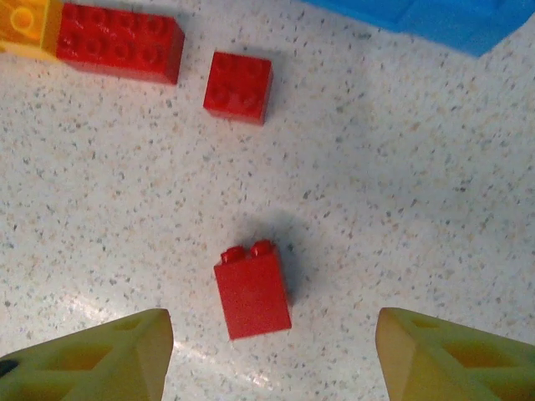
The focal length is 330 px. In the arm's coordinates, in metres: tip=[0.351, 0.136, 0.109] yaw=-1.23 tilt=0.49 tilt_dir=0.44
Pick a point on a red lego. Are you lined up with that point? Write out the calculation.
Red lego: pixel (249, 279)
Spot straight below the gripper: (280, 278)
Gap right in the picture ≈ -0.016 m
Gap up in the picture ≈ 0.000 m
Picture right, in the arm's axes = (cos(yaw), sin(yaw)) = (cos(-1.23), sin(-1.23)) = (0.334, -0.942)
Picture up, in the arm's axes = (-sin(yaw), cos(yaw)) = (0.942, 0.334)
Move = gap right * picture right + gap up * picture up = -0.016 * (0.334, -0.942) + 0.000 * (0.942, 0.334) = (-0.005, 0.015) m
New position = tip + move = (0.351, 0.136) + (-0.005, 0.015) = (0.346, 0.151) m
Length of the move = sqrt((-0.005)^2 + 0.015^2) = 0.016 m
Lined up (within 0.02 m)? 0.016 < 0.02, so yes
